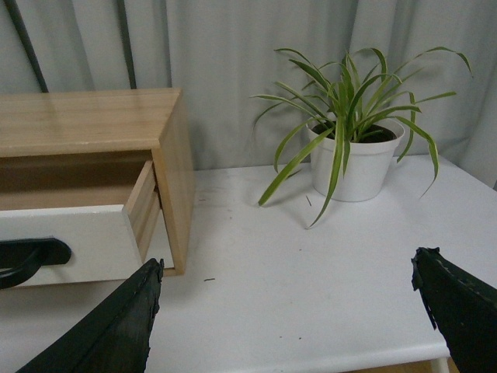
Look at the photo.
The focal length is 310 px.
Prompt: Looking down the gripper's axis, how far ahead of the tips is the black handle?
Response: roughly 11.5 centimetres

Prompt: so is the black handle left of the tool tip or what
Reply YES or NO.
Response: YES

